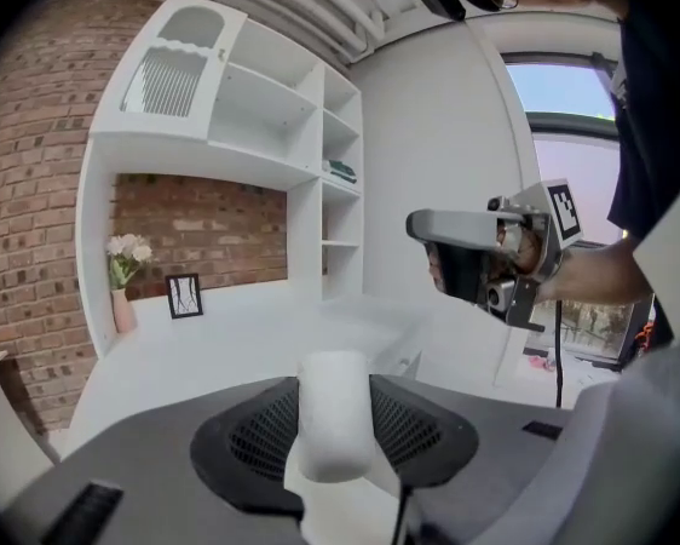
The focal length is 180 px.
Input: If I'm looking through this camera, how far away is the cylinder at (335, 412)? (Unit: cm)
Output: 8.9 cm.
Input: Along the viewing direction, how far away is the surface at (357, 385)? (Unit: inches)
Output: 3.9 in.
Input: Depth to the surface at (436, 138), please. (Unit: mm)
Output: 893 mm.
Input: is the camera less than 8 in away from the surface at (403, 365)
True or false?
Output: False.
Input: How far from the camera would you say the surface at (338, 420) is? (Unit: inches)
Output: 3.4 in.
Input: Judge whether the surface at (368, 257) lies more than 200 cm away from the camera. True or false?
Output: False.
